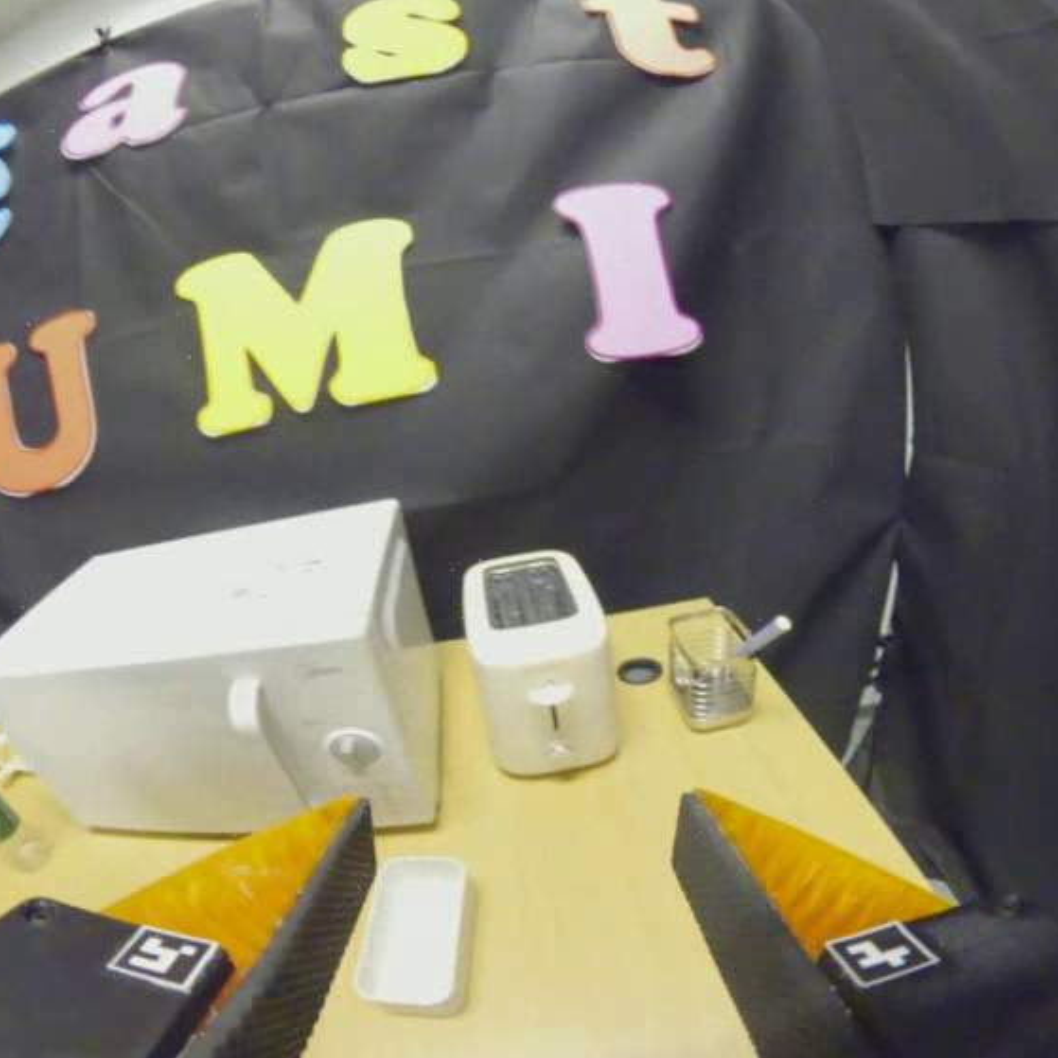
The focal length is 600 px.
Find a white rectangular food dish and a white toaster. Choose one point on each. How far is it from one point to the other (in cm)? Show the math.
White rectangular food dish: pixel (415, 934), depth ≈ 38.9 cm
White toaster: pixel (540, 663), depth ≈ 51.2 cm
Offset in the image plane ≈ 25.2 cm
Depth offset = 51.2 - 38.9 = 12.3 cm
Distance = √(offset in the image plane² + depth offset²) = √(25.2² + 12.3²) = 28.0 cm
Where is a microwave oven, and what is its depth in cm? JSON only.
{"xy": [229, 672], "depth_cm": 41.8}
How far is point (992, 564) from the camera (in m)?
0.688
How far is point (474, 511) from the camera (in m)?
0.882
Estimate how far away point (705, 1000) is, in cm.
30.3
